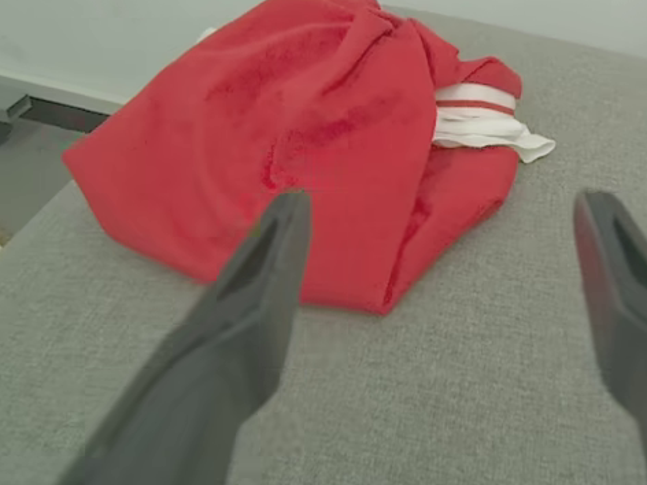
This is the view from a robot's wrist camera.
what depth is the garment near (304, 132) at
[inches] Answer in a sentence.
The distance between the lens and the garment near (304, 132) is 10.8 inches.
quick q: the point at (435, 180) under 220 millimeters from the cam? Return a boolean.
False
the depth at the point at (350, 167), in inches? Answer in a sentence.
The range from the camera to the point at (350, 167) is 10.7 inches.
